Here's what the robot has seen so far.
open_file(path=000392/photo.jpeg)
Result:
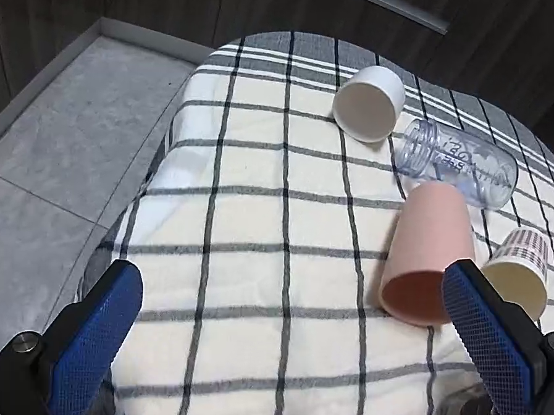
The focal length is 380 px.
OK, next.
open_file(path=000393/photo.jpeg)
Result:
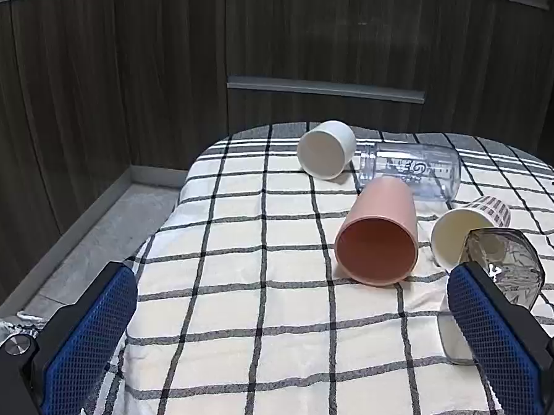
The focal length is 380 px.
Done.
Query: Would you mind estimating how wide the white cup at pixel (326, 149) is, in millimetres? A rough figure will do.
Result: 85 mm.
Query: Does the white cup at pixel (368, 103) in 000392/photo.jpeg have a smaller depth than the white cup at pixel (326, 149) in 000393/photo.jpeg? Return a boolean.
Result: True
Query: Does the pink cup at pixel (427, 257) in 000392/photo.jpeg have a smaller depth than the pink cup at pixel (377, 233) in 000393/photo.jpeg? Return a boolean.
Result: True
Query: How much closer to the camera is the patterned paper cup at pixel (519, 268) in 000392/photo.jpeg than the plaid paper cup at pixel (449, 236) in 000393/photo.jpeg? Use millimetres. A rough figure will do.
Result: 77 mm.
